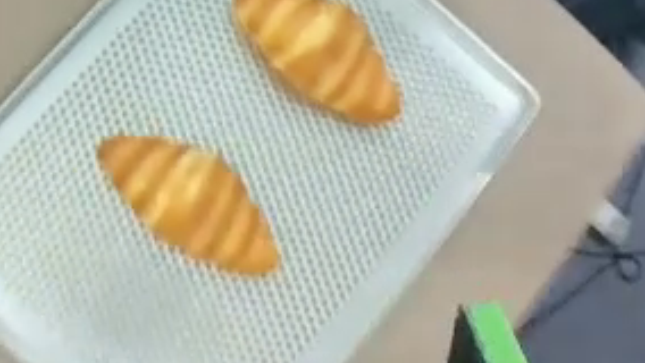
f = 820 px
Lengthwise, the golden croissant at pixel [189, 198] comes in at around 13.2 cm.
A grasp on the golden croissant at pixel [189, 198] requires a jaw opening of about 6.6 cm.
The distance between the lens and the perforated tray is 56.2 cm.
